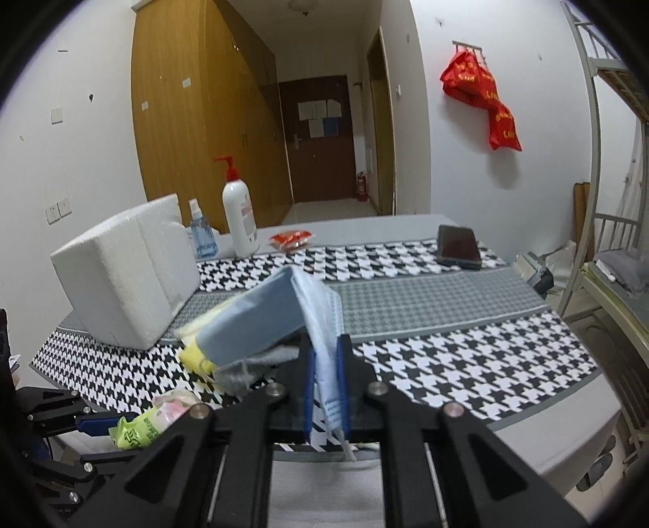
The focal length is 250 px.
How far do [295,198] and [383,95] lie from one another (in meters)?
2.21

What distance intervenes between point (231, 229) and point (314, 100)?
3.69 meters

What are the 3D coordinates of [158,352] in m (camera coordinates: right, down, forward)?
(-0.211, 0.096, 0.253)

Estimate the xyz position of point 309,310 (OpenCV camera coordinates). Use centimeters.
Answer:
(-0.7, 1.6, 11.7)

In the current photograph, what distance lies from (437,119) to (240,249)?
1.23 metres

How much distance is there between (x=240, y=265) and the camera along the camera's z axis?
442 mm

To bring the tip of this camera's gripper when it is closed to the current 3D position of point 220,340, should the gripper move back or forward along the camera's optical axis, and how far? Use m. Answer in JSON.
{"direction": "forward", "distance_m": 0.025}

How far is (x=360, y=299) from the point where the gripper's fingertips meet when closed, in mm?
190

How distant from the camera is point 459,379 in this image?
0.19 metres

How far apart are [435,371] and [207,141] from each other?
1583 mm

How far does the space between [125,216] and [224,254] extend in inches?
11.01

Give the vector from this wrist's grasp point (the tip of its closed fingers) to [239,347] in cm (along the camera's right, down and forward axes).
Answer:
(-5.9, 1.2, 3.0)

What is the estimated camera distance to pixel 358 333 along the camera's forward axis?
26.2 centimetres

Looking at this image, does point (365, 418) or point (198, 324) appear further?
point (198, 324)

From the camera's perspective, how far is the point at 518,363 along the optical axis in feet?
0.60

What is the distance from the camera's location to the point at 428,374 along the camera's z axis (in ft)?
0.66

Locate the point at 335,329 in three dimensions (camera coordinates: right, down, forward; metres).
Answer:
(0.005, 0.026, 0.121)

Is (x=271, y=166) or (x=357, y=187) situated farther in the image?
(x=357, y=187)

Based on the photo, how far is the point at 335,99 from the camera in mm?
3058

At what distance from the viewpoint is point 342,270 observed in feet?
1.25

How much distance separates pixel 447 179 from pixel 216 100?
1558 mm

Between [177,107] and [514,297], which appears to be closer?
[514,297]

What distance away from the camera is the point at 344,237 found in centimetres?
49.3

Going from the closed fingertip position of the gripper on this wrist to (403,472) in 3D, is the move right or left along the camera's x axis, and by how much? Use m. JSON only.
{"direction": "right", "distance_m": 0.017}

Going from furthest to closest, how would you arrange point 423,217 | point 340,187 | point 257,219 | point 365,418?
1. point 340,187
2. point 257,219
3. point 423,217
4. point 365,418

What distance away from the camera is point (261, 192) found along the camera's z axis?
230.4cm

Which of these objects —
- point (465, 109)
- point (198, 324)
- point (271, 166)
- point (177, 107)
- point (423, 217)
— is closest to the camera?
point (198, 324)
